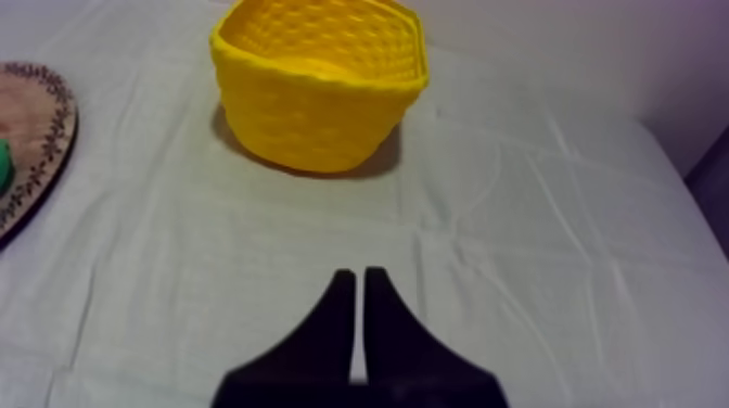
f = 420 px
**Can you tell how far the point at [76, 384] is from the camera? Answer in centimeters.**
about 18.1 cm

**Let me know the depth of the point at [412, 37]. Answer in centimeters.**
about 37.7 cm

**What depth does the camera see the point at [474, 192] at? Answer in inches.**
about 15.0 in

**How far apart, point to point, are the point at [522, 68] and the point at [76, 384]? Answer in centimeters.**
about 67.4 cm

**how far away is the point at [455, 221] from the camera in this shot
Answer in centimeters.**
about 34.9 cm

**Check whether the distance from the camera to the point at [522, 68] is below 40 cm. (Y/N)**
N

